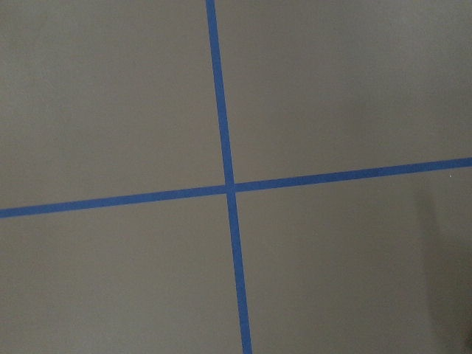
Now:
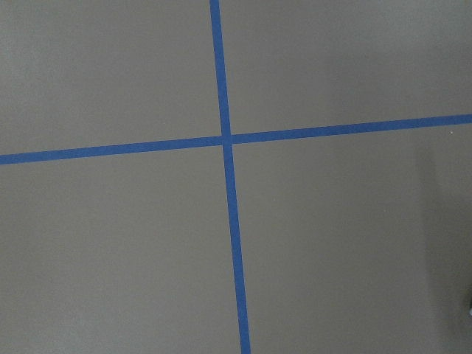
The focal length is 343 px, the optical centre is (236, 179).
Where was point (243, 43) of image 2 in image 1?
[244, 94]
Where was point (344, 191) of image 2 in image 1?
[347, 236]
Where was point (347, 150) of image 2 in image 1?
[349, 196]
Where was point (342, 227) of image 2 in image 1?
[346, 272]
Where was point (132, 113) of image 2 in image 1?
[138, 164]
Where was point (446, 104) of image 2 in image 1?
[445, 148]
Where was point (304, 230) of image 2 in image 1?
[308, 276]
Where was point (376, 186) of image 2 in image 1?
[378, 231]
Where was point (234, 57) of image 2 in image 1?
[236, 108]
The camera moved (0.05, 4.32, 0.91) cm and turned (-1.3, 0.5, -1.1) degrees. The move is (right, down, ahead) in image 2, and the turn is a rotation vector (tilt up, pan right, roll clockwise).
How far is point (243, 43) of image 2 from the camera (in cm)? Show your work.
In image 1: (244, 94)
Lens distortion: small
With the camera's turn undone = (244, 94) rotated by (1.3, -0.5, 1.1) degrees = (243, 86)
Parallax in y = 86 − 43 = 43 px
Pixels from centre = 86 − 179 = -93 px
Depth = (focal length × move down − pixels from centre × move ahead) / parallax = (343 × 4.32 − (-93) × 0.91) / 43 = (1481.76 − (-84.63)) / 43 = 1566.39 / 43 = 36.4 cm
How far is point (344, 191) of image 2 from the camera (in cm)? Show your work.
In image 1: (347, 236)
Lens distortion: small
With the camera's turn undone = (347, 236) rotated by (1.3, -0.5, 1.1) degrees = (342, 230)
Parallax in y = 230 − 191 = 39 px
Pixels from centre = 230 − 179 = 51 px
Depth = (focal length × move down − pixels from centre × move ahead) / parallax = (343 × 4.32 − 51 × 0.91) / 39 = (1481.76 − 46.41) / 39 = 1435.35 / 39 = 36.8 cm
